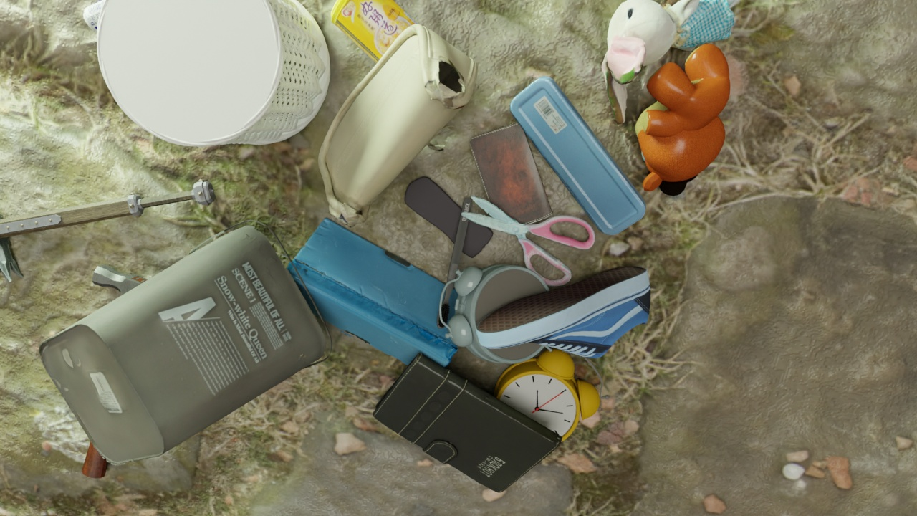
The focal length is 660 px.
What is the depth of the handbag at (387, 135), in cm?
71.2
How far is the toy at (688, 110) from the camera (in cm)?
74.2
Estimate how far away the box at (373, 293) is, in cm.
84.6
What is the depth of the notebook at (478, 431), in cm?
84.8
